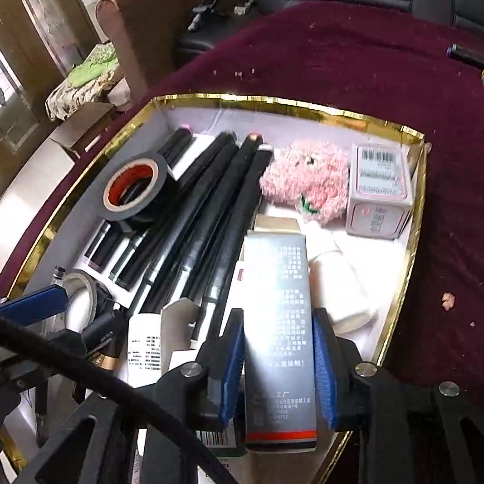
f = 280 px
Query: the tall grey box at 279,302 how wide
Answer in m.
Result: Just about 0.024 m.
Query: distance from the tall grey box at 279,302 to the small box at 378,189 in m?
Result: Best guess: 0.085 m.
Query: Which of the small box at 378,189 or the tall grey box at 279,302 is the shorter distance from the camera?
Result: The tall grey box.
